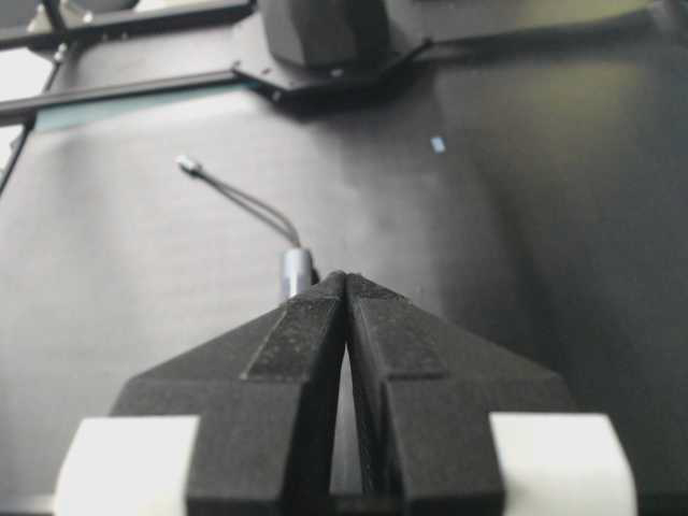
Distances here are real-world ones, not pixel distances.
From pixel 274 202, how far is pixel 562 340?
250mm

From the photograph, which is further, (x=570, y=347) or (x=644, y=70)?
(x=644, y=70)

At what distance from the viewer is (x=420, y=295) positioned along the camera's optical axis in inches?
18.89

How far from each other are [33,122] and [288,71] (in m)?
0.265

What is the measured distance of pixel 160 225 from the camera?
22.13 inches

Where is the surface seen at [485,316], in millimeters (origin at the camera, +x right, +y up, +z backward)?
(96, -32, -460)

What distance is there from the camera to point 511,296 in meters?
0.471

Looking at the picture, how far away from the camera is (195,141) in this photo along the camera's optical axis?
0.638m

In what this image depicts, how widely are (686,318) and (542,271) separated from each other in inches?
3.71

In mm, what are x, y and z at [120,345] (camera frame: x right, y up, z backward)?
(-150, -53, -478)

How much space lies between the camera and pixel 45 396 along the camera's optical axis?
0.454 m

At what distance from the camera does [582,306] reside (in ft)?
1.502

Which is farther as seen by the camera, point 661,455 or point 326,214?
point 326,214

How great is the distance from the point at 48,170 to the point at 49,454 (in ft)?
1.000

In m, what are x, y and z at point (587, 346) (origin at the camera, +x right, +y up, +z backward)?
(0.155, -0.049, -0.436)

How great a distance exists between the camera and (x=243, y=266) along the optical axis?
1.703 feet

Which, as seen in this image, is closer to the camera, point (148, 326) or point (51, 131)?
point (148, 326)

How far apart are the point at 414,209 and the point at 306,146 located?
127 millimetres

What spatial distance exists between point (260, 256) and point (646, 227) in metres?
0.281

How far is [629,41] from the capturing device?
0.673 m

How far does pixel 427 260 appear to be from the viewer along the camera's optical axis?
502 millimetres
